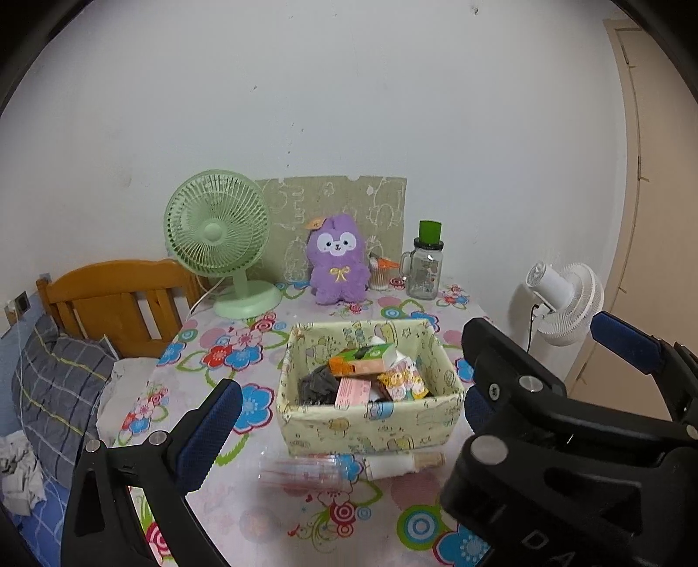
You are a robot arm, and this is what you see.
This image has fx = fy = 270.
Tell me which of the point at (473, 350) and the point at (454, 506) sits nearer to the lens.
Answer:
the point at (454, 506)
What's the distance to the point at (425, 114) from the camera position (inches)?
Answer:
21.3 inches
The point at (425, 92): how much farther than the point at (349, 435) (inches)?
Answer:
10.0 inches
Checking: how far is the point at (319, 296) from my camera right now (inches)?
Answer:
23.9 inches
